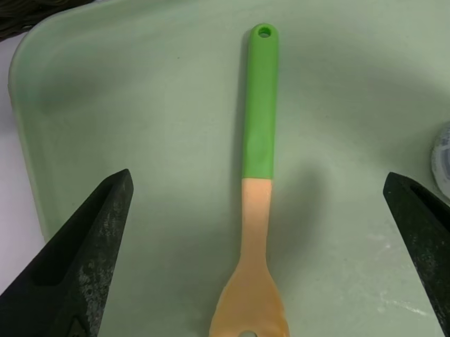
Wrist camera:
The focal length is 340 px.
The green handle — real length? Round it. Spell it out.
Eight centimetres
